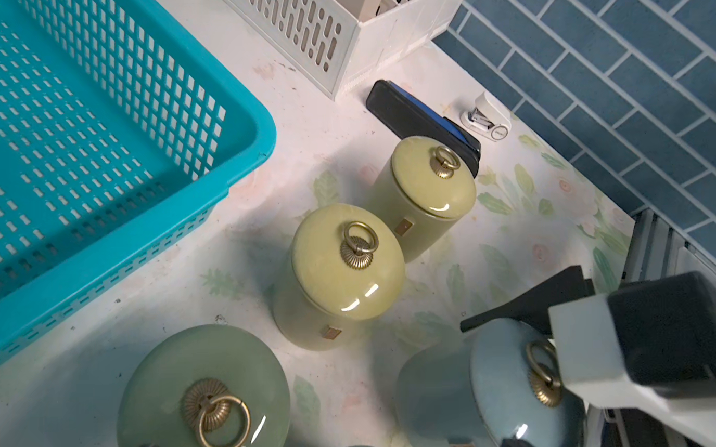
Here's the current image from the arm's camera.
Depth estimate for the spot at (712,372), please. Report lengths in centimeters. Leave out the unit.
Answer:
10.7
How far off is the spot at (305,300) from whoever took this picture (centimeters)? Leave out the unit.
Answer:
21.7
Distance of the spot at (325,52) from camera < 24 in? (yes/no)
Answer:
Yes.
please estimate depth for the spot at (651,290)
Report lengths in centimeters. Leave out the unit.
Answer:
12.6
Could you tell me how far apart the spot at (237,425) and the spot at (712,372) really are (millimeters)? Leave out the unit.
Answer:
172
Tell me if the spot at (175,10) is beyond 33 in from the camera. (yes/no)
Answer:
No.
